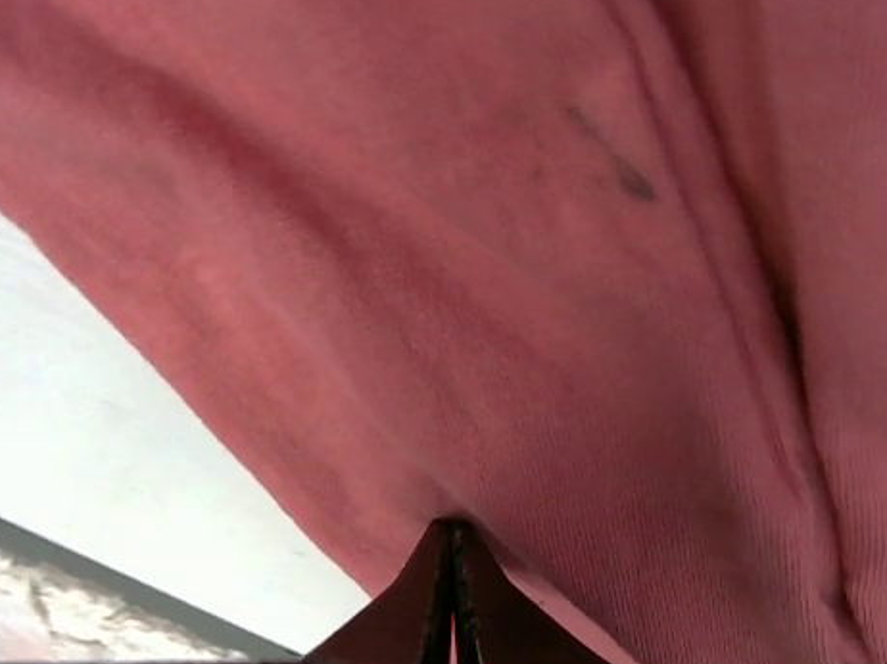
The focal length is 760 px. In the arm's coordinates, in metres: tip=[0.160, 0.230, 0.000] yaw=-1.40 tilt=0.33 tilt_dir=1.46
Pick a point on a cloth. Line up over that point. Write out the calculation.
Cloth: at (646, 263)
Spot straight below the gripper: (455, 519)
Gap right in the image ≈ 0.027 m
Gap up in the image ≈ 0.066 m
Image right, in the arm's axes = (cos(yaw), sin(yaw)) = (cos(-1.40), sin(-1.40)) = (0.170, -0.985)
Image up, in the arm's axes = (-sin(yaw), cos(yaw)) = (0.985, 0.170)
Move = gap right × image right + gap up × image up = 0.027 × (0.170, -0.985) + 0.066 × (0.985, 0.170) = (0.070, -0.015) m
Target = tip + move = (0.160, 0.230) + (0.070, -0.015) = (0.230, 0.215) m
Length of the move = √(0.070² + (-0.015)²) = 0.072 m
Lined up before moving (within 0.02 m)? 0.072 ≥ 0.02, so no
